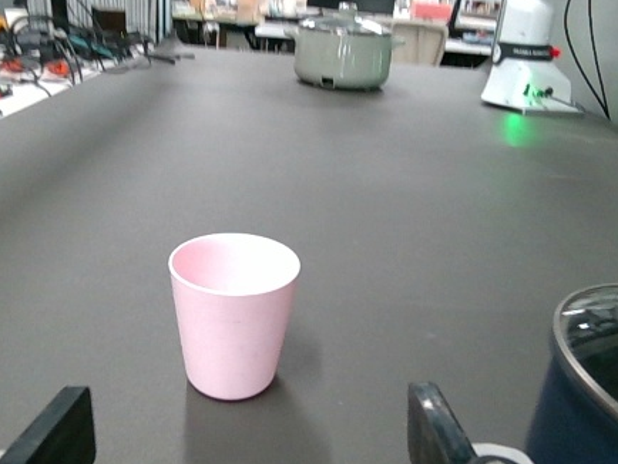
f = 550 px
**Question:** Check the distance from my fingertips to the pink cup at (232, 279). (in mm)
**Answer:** Approximately 197 millimeters.

